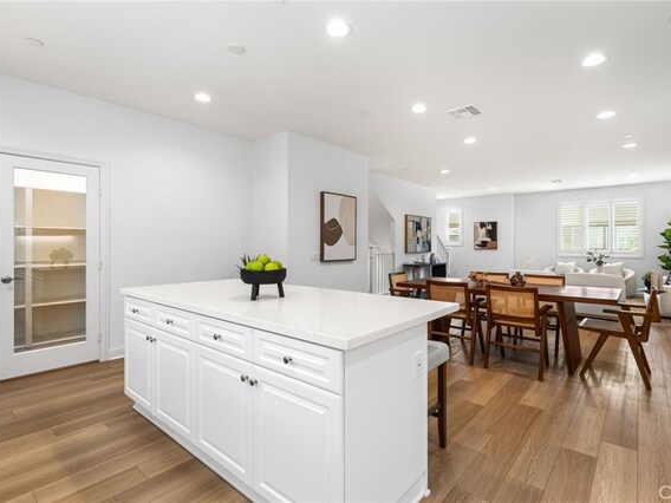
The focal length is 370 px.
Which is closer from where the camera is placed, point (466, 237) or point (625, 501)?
point (625, 501)

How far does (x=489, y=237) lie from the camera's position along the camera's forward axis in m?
10.7

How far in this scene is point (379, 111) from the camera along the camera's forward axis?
404cm

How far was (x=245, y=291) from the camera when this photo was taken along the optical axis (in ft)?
8.72

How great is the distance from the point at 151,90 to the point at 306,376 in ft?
11.1

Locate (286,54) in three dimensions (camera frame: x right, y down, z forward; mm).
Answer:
(-376, -1524, 2890)

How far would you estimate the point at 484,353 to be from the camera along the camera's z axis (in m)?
3.72

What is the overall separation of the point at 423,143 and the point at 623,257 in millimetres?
6877

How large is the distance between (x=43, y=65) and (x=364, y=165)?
13.3 ft

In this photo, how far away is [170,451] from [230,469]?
60 centimetres

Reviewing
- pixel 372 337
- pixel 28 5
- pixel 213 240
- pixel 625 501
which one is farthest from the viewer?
pixel 213 240

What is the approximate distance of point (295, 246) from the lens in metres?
4.87

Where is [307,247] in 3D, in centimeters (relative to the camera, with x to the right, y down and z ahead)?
(-37, -6, 504)

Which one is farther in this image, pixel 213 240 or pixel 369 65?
pixel 213 240

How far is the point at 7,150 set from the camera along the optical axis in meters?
3.41

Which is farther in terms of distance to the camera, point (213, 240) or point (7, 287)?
point (213, 240)

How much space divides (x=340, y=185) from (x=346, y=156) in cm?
49

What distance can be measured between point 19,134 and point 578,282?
868cm

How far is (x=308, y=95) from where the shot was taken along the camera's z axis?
3.64 meters

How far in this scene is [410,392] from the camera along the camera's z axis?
1.73 meters

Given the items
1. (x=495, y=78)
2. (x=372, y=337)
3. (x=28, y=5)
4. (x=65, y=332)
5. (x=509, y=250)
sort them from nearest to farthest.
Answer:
(x=372, y=337), (x=28, y=5), (x=495, y=78), (x=65, y=332), (x=509, y=250)

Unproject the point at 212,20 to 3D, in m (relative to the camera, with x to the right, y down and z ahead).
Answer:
(-0.81, -1.53, 2.48)

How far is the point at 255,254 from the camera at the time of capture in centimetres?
521
